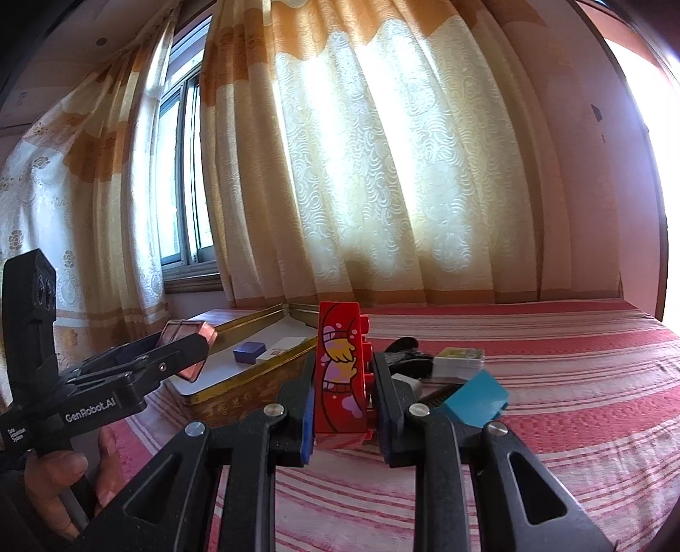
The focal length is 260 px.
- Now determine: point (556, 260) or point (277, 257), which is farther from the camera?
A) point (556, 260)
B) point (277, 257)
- B)
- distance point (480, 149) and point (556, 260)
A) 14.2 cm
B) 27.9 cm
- B)
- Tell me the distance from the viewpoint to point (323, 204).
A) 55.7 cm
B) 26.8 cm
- A)
